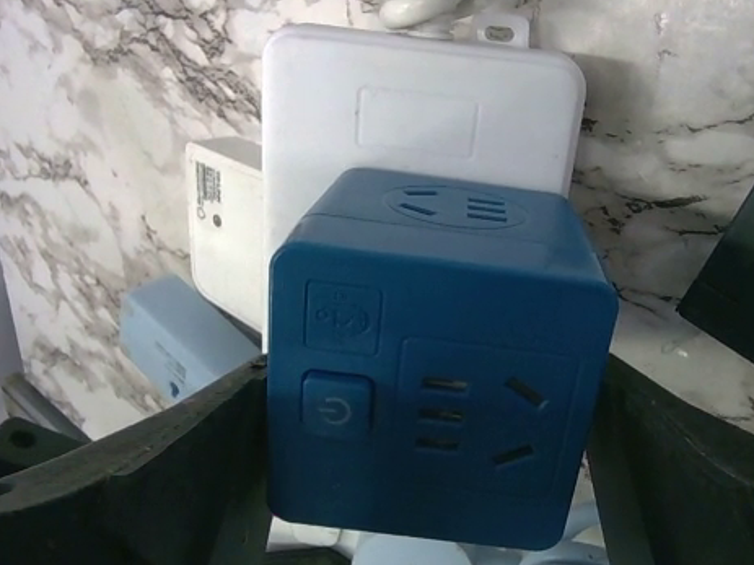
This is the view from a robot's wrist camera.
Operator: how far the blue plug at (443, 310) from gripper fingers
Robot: ~4.4 centimetres.
